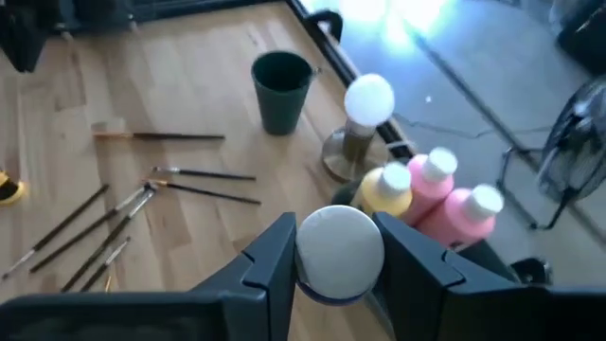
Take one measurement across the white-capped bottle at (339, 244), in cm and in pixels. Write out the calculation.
Physical size ≈ 2.9 cm
Endpoints: (339, 205), (339, 305)
Size in the image = 305 - 205 = 100 px
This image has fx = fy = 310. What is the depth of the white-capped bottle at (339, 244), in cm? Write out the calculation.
Distance = focal length × physical size / size in the image = 310 × 2.9 / 100 = 9.0 cm
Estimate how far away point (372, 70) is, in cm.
185.1
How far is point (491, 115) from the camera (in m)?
1.78
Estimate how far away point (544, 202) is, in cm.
150.4
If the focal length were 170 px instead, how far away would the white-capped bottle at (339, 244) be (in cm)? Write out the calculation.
Distance = focal length × physical size / size in the image = 170 × 2.9 / 100 = 4.9 cm
